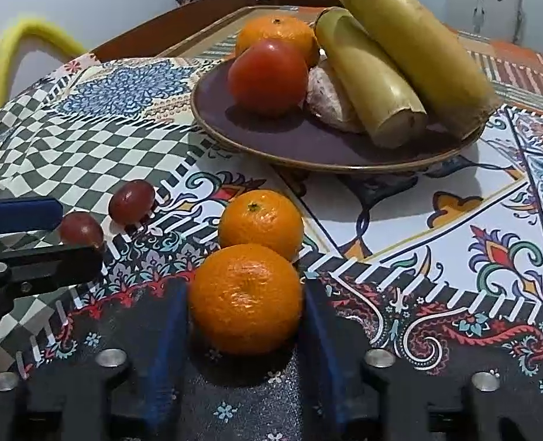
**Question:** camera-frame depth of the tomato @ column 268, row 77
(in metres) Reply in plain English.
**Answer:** Measured from the camera, the tomato @ column 268, row 77 is 0.194 metres away.

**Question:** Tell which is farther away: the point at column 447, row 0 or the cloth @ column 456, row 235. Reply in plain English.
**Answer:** Between the cloth @ column 456, row 235 and the point at column 447, row 0, the one that lies farther from the camera is the point at column 447, row 0.

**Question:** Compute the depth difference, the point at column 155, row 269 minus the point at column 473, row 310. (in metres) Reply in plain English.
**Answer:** With the point at column 473, row 310 set to zero depth, the point at column 155, row 269 sits at 0.021 metres.

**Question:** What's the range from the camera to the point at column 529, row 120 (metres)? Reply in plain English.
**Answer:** Seen from the camera, the point at column 529, row 120 lies at a depth of 0.234 metres.

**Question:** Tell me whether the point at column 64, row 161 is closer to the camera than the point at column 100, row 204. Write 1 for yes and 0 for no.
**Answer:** 0

